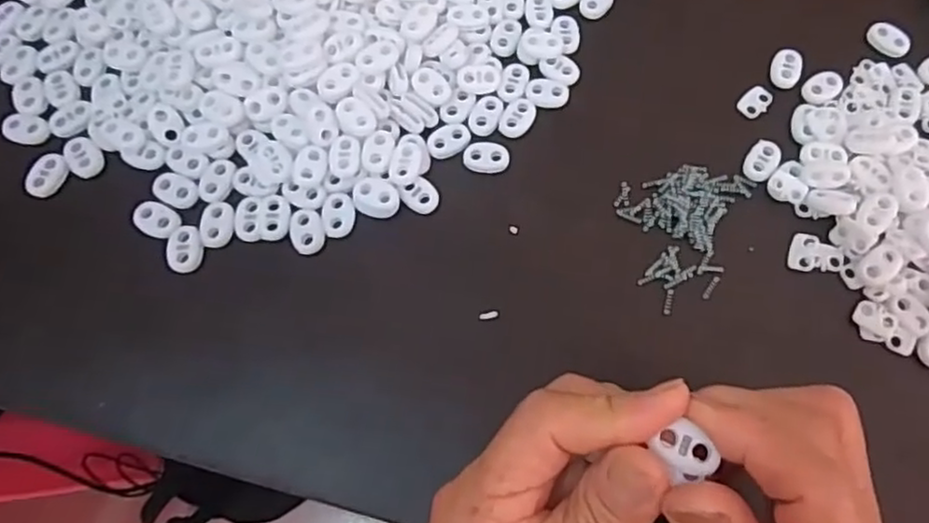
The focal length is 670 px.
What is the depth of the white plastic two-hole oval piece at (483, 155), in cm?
33.8
